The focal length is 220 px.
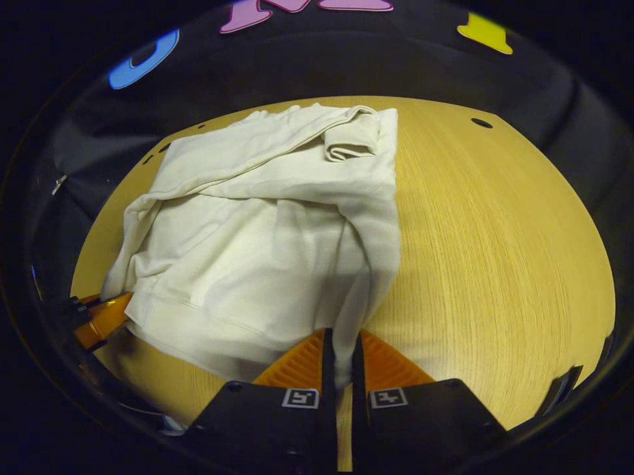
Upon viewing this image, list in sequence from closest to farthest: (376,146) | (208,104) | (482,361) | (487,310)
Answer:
1. (482,361)
2. (487,310)
3. (376,146)
4. (208,104)

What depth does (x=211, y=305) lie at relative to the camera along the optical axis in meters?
0.152

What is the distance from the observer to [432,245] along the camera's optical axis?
0.537 feet

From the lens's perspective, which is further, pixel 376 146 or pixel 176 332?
pixel 376 146

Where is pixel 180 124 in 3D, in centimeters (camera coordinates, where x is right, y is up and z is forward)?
(-45.1, 41.2, 48.0)

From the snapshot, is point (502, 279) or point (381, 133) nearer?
point (502, 279)

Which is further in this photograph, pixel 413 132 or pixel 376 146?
pixel 413 132

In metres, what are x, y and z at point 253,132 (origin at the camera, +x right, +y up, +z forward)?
(-0.112, 0.204, 0.312)

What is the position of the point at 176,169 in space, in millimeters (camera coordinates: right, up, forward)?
(-214, 116, 253)

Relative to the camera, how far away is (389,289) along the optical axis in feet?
0.475

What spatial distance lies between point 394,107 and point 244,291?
0.480 m

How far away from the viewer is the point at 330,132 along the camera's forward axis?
0.763 feet

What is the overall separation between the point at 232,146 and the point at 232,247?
210 mm

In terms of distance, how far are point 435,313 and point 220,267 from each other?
0.599 feet

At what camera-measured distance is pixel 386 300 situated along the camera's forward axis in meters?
0.145

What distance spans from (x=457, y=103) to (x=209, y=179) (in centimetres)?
62.9

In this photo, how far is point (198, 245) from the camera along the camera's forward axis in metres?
0.176

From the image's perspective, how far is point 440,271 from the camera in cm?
14.9

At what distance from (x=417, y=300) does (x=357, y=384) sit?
8.9 cm

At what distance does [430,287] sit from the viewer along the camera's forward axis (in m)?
0.143

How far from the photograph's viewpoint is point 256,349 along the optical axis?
5.15 inches

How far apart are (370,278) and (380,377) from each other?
8.1 cm

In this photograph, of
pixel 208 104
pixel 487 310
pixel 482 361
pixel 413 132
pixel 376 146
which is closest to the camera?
pixel 482 361
